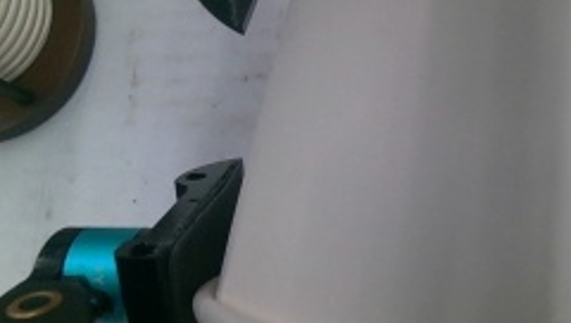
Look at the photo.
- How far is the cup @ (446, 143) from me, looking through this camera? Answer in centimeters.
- Approx. 6.9cm
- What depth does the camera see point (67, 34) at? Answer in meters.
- Approx. 0.266m
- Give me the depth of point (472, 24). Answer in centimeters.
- Approx. 7.1cm
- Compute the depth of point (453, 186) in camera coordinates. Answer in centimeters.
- Approx. 6.8cm
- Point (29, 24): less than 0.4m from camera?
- Yes
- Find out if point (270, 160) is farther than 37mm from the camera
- Yes
